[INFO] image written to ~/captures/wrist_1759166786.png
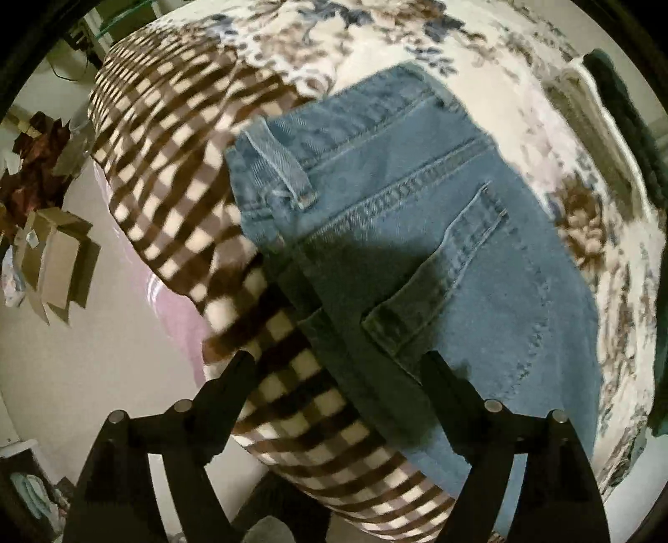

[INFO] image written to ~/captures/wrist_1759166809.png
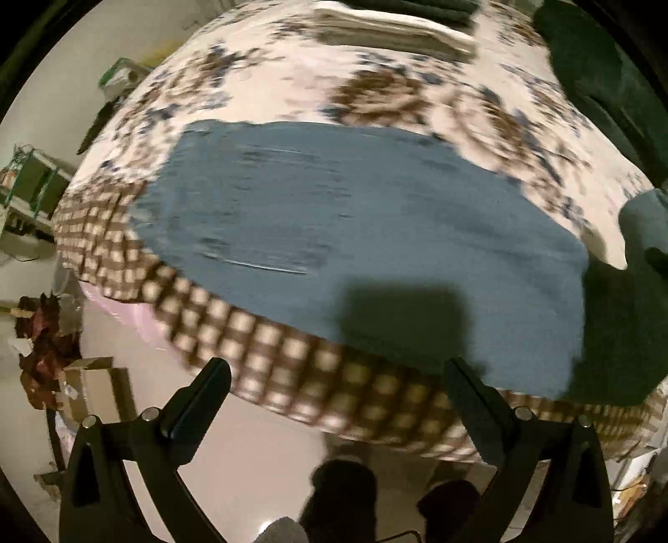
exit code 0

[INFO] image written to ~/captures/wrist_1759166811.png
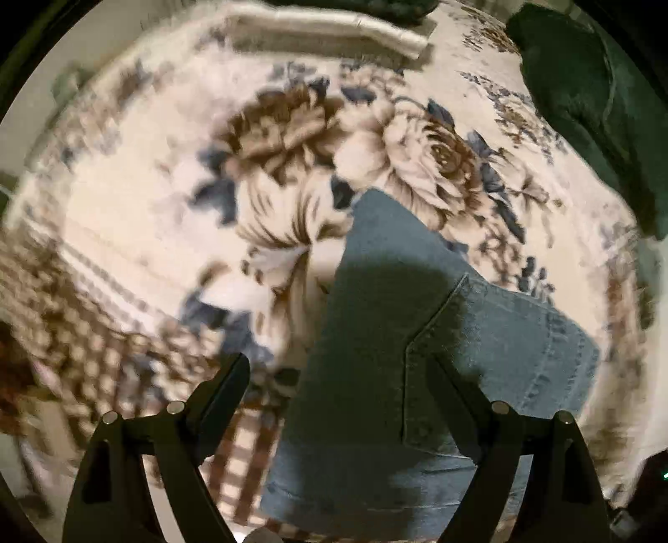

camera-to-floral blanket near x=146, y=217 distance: 205 mm
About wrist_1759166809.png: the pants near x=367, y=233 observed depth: 241 mm
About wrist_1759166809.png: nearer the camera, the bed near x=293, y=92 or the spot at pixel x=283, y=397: the spot at pixel x=283, y=397
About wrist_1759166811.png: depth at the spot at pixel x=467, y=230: 228 mm
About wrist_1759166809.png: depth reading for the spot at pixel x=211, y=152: 279 mm
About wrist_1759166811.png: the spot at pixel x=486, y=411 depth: 69 mm
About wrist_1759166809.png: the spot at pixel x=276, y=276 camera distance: 241 mm
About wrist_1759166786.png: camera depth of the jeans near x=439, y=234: 148 mm
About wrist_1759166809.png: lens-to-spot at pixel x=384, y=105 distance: 285 mm
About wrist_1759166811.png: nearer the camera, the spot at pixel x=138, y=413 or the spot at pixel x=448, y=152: the spot at pixel x=138, y=413
